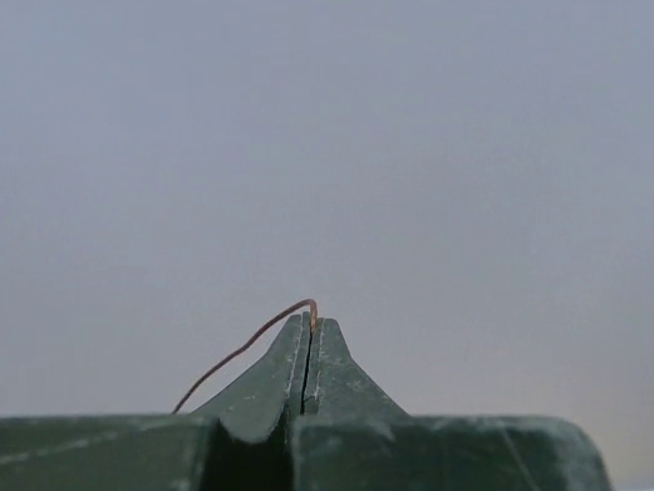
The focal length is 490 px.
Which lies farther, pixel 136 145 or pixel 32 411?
pixel 32 411

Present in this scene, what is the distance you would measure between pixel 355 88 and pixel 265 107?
9.8 cm

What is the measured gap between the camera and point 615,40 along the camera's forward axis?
569 millimetres

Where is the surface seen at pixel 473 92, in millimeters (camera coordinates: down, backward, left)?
(-171, -555, -164)

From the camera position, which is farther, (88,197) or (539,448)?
(88,197)

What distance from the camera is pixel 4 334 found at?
0.541 metres

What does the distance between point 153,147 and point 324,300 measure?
0.857 feet

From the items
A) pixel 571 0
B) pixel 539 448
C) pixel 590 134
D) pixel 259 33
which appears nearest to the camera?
pixel 539 448

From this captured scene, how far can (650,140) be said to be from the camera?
62.3 cm

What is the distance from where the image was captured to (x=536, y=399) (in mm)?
738

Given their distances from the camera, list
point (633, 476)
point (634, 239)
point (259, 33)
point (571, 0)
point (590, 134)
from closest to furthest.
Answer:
point (259, 33), point (571, 0), point (590, 134), point (634, 239), point (633, 476)

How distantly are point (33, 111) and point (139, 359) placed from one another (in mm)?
292

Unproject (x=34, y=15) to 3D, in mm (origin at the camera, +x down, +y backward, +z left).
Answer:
(-204, -448, 261)

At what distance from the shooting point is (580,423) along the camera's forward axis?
0.776 metres

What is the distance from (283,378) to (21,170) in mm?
499

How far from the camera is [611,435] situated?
0.800 metres

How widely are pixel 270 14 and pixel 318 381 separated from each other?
18.49 inches

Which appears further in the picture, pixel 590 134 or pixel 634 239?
pixel 634 239

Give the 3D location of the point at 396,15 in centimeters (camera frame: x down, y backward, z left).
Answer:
(-23.4, -51.1, -7.1)

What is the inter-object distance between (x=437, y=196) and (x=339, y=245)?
0.430 ft

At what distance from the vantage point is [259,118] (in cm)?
51.7

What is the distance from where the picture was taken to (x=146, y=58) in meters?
0.478

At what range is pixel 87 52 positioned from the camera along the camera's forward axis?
18.36 inches
